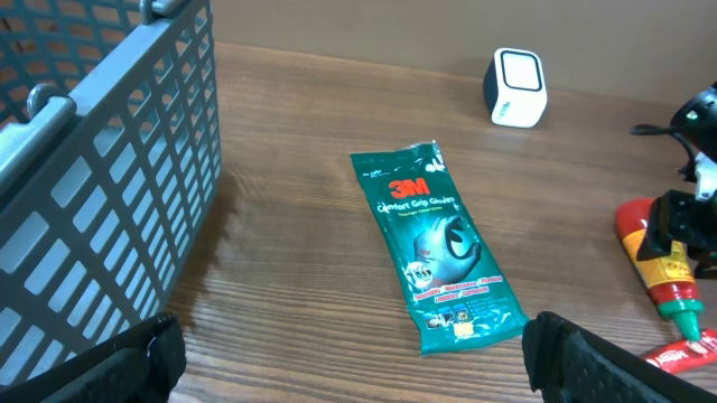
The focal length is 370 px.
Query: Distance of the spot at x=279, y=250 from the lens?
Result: Roughly 43.4 centimeters.
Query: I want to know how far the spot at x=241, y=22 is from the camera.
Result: It's about 67.6 centimeters away.
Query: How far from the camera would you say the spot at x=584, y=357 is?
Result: About 7.4 centimeters.
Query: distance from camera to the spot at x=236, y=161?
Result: It's 51.3 centimeters away.
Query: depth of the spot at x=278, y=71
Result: 66.4 centimeters or so.
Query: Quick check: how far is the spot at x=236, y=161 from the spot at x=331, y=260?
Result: Roughly 20.4 centimeters.
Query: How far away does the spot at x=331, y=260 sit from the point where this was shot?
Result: Roughly 43.5 centimeters from the viewpoint.
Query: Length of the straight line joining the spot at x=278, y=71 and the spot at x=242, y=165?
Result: Around 24.4 centimeters.
